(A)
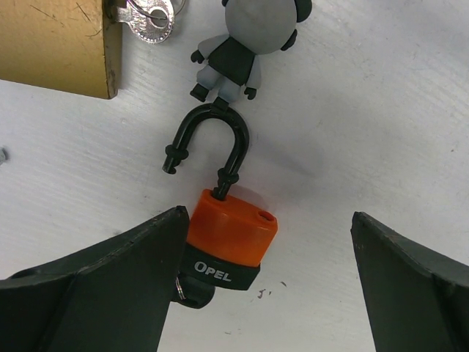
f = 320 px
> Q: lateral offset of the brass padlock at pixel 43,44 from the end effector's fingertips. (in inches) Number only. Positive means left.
3.1
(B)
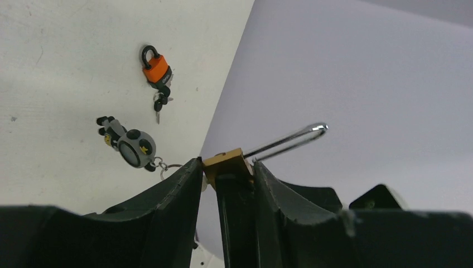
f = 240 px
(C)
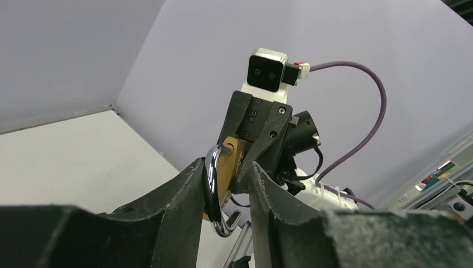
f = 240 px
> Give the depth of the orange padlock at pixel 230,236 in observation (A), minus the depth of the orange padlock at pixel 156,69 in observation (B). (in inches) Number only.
-9.6
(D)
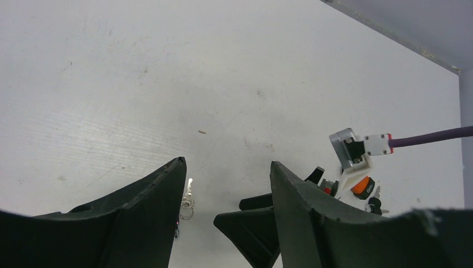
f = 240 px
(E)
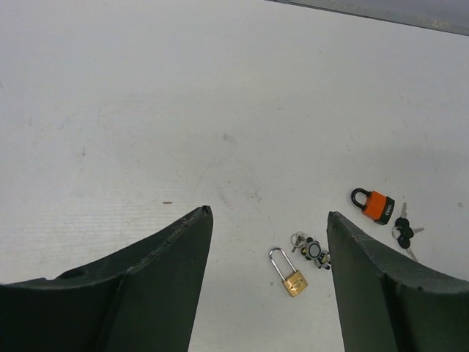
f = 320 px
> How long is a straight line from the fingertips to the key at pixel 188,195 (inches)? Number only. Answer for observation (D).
9.1
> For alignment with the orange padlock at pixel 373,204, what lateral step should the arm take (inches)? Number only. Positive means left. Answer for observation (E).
-6.2
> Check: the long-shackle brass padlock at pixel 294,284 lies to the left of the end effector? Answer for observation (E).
No
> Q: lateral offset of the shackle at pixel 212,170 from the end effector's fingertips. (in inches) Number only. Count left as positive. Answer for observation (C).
0.3
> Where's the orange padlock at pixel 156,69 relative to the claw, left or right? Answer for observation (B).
left
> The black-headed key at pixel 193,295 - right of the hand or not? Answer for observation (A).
No
